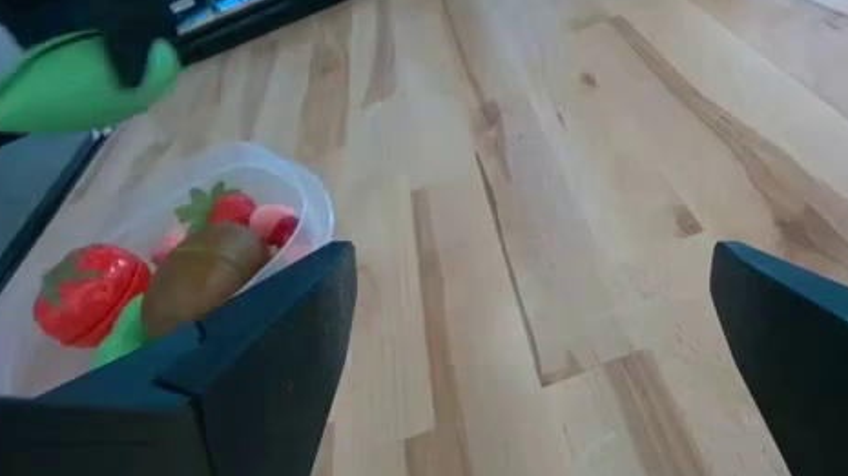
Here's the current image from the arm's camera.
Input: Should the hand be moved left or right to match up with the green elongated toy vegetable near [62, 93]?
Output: Left, I think.
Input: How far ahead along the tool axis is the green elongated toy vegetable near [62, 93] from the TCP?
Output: About 15.8 centimeters, forward only.
